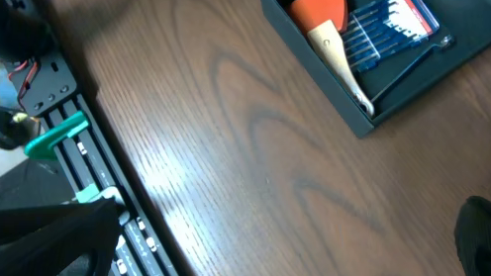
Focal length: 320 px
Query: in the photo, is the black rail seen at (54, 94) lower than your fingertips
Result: No
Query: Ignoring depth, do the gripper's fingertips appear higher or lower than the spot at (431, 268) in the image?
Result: Higher
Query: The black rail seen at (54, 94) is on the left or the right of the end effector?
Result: Left!
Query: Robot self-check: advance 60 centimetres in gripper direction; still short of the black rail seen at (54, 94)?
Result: no
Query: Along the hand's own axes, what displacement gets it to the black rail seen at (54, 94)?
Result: Left by 26.7 centimetres, down by 7.7 centimetres, forward by 29.2 centimetres
